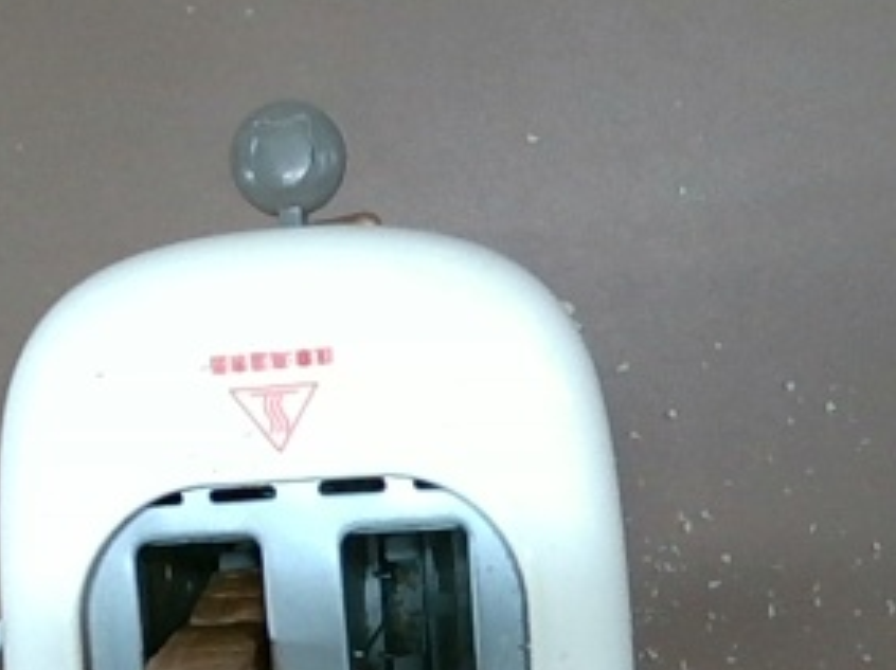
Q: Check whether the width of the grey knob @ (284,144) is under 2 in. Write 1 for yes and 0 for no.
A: 1
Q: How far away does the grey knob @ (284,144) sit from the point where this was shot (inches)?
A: 10.0 in
